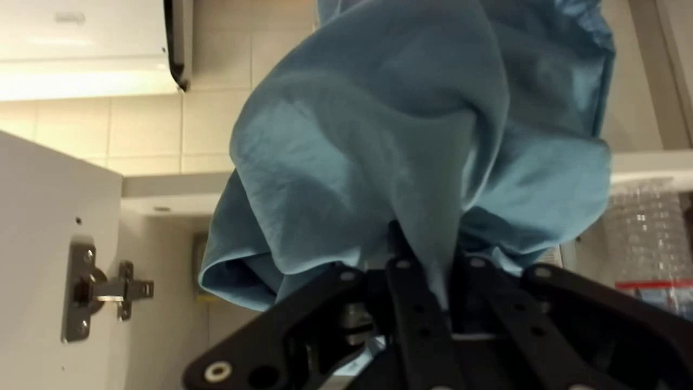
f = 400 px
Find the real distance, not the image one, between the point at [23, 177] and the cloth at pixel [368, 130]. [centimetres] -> Around 20.9 centimetres
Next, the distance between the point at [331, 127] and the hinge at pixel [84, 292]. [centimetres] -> Around 22.8 centimetres
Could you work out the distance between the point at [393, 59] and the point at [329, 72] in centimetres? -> Around 2.5 centimetres
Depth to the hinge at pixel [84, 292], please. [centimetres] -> Around 26.9 centimetres
